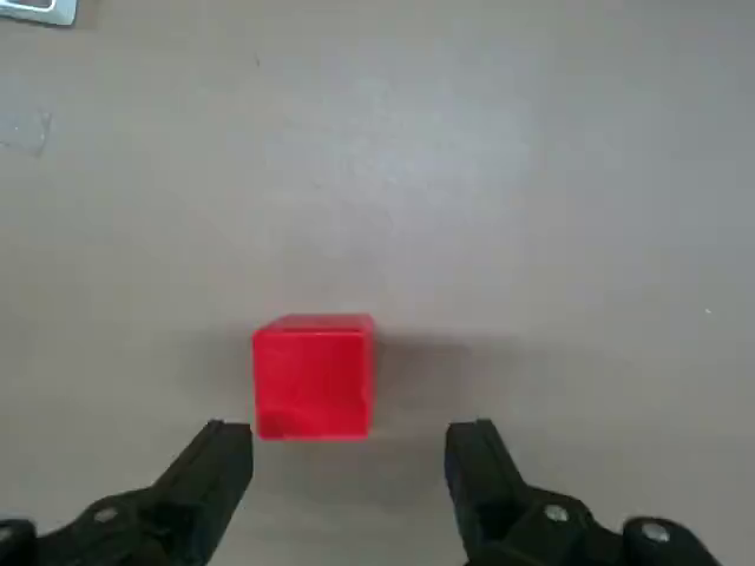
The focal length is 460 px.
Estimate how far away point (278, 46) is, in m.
0.23
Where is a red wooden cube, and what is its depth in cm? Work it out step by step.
Position in the image: (313, 359)
Endpoints: (254, 376), (371, 376)
Apparent size = 371 - 254 = 117 px
Physical size ≈ 4.8 cm
Distance from the camera = focal length * physical size / apparent size = 460 * 4.8 / 117 = 18.9 cm
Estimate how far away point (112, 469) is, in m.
0.25
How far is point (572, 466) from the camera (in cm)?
24.3
